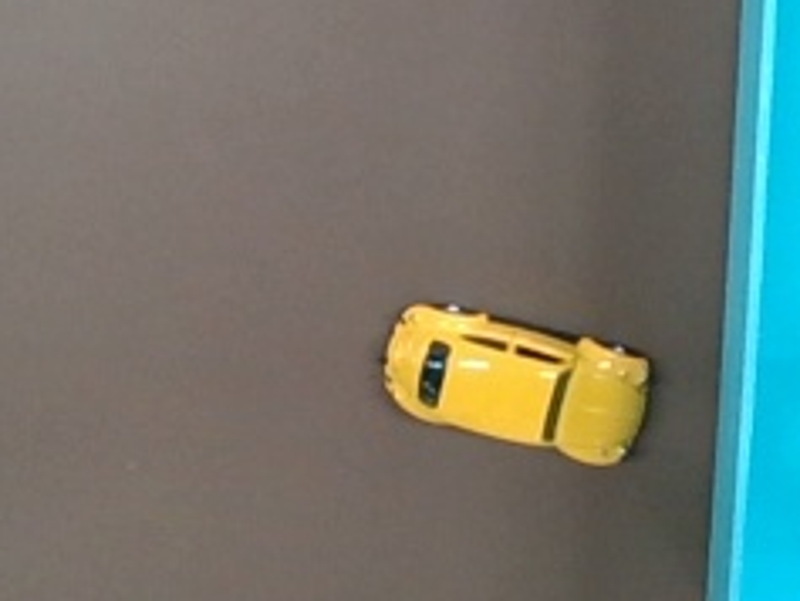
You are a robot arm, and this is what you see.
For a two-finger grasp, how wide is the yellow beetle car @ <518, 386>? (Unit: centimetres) about 4.5 centimetres
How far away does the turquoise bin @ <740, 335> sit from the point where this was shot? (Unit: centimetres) about 45.2 centimetres
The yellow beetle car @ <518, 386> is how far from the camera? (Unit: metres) about 0.509 metres
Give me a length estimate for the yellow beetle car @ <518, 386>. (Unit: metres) about 0.106 metres
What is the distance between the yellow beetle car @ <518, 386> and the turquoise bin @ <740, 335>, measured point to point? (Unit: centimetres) about 9.8 centimetres
